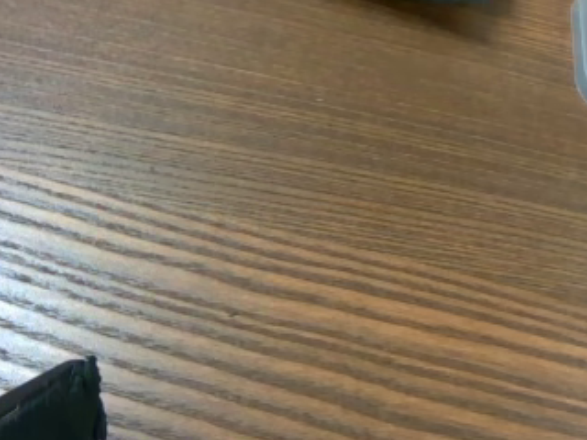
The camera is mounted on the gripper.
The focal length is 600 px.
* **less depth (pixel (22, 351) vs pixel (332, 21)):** pixel (22, 351)
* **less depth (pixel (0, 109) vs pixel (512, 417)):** pixel (512, 417)
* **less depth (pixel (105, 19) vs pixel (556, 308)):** pixel (556, 308)
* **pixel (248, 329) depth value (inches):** 7.5
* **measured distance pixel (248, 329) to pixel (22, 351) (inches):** 2.5
